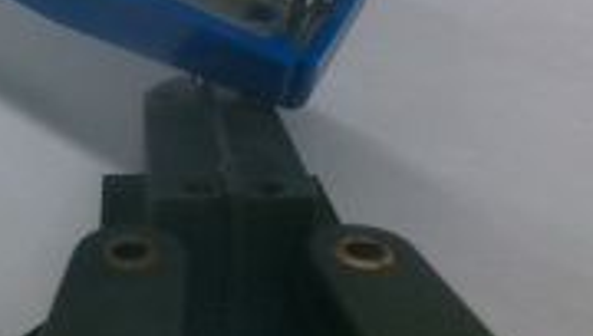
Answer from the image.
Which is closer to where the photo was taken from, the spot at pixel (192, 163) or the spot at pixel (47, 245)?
The spot at pixel (192, 163) is closer.
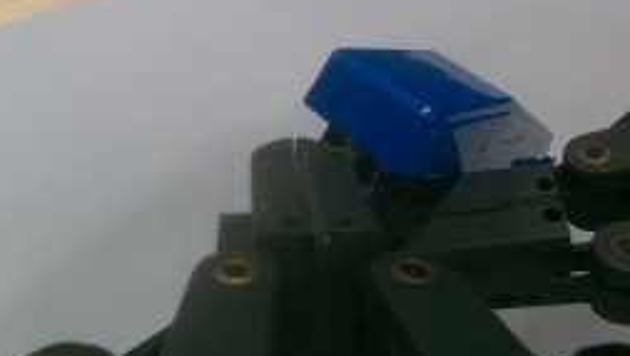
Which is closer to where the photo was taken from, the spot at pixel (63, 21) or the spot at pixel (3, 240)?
The spot at pixel (3, 240) is closer.
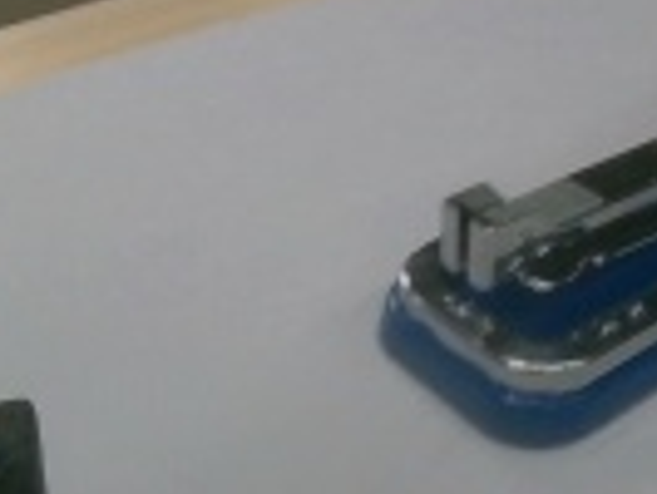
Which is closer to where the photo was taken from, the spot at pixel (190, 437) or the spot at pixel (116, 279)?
The spot at pixel (190, 437) is closer.
